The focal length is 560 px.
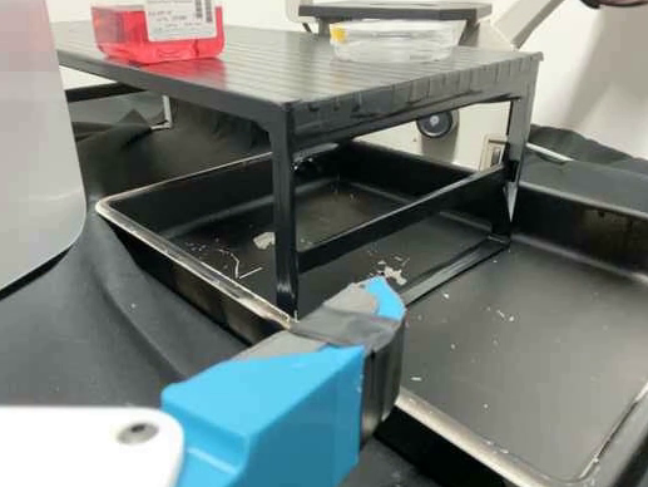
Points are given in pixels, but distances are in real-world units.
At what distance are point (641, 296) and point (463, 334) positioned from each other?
0.443 ft

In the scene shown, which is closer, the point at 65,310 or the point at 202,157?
the point at 65,310

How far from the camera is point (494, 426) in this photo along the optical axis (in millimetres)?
285

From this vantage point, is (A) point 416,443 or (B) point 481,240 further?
(B) point 481,240

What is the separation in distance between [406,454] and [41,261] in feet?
1.00

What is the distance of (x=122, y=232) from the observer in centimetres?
39.8

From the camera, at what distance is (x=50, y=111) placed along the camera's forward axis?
0.39 meters

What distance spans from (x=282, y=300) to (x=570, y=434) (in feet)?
0.52

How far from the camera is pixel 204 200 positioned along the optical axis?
0.49 metres

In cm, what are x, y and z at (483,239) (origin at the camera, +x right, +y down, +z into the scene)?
(13.0, -0.4, 46.5)

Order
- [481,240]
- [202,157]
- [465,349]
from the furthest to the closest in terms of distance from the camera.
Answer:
[202,157]
[481,240]
[465,349]

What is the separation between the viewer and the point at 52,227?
415 mm

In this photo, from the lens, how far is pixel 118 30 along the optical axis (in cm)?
36.5

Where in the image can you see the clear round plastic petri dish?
[399, 47]

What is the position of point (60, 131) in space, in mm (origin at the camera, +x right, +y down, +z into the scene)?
(-192, -82, 405)

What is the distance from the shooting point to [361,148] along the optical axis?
22.23 inches

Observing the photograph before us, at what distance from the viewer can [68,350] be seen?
333 millimetres

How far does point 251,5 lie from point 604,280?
780mm
